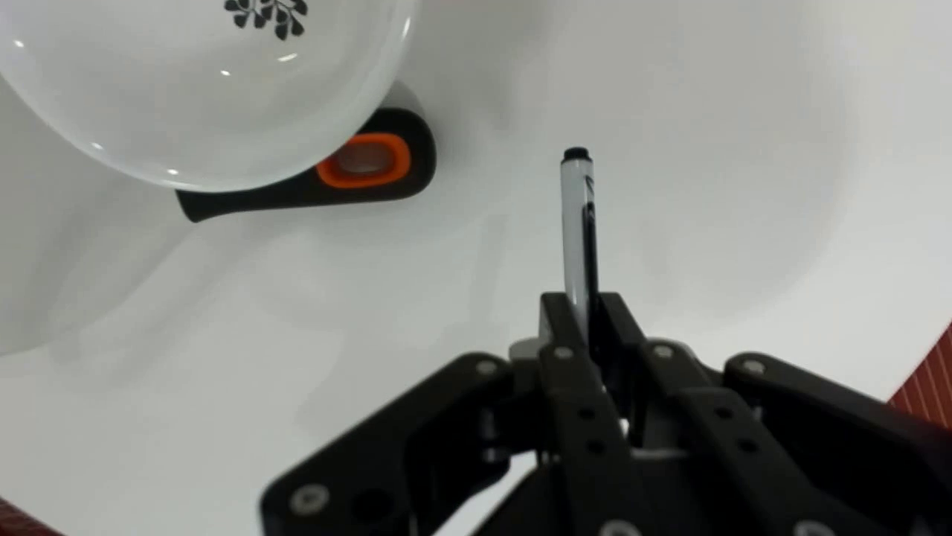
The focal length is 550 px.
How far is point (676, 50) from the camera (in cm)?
21.7
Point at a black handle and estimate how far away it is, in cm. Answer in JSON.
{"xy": [297, 193], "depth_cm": 22.3}
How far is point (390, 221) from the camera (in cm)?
24.5
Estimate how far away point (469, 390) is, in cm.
11.1
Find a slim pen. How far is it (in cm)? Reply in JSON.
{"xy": [576, 223], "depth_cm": 16.4}
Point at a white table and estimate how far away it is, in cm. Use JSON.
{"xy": [707, 186], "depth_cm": 23.5}
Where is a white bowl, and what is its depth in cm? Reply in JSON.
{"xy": [172, 97], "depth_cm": 20.4}
